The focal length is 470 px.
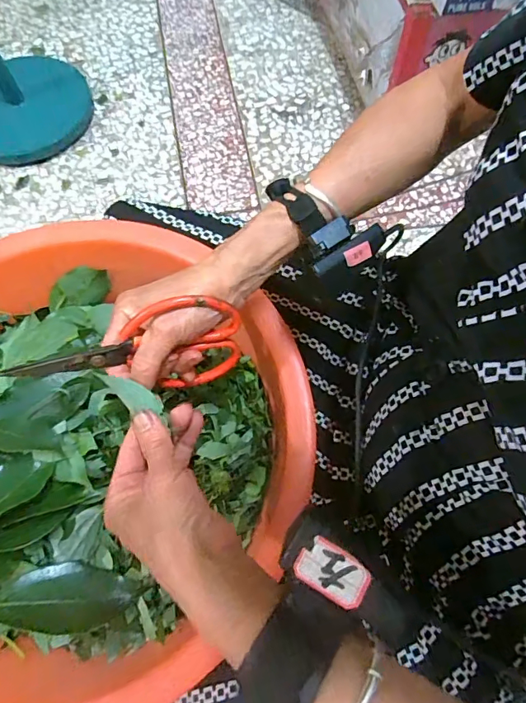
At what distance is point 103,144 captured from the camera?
105.3 cm

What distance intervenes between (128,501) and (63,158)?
98.5cm

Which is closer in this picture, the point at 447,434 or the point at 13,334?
the point at 447,434

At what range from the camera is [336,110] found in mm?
1079

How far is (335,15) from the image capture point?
3.721 feet

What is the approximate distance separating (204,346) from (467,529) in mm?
215

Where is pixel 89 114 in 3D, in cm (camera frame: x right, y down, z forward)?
(-41.3, -57.1, 109.0)

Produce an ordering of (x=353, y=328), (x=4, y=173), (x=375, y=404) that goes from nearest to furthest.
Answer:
(x=375, y=404) → (x=353, y=328) → (x=4, y=173)

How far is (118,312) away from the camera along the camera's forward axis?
0.33 meters

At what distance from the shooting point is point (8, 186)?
1.02 m

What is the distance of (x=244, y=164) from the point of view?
3.381ft

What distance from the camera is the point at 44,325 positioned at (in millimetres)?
472

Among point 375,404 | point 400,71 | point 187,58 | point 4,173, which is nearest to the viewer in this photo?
point 375,404

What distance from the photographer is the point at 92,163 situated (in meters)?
1.03

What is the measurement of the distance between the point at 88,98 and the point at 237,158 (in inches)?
16.26

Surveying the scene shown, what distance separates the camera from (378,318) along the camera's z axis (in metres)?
0.42

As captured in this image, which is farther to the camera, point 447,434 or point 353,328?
point 353,328

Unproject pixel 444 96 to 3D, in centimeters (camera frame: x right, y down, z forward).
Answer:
(12.8, -18.0, 30.8)

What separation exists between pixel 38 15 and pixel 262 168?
81.3 centimetres

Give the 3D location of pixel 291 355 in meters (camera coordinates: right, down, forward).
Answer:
(0.025, 0.001, 0.397)

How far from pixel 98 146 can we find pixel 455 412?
3.409ft

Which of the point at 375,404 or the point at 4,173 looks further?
the point at 4,173

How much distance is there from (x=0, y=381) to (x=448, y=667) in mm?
426
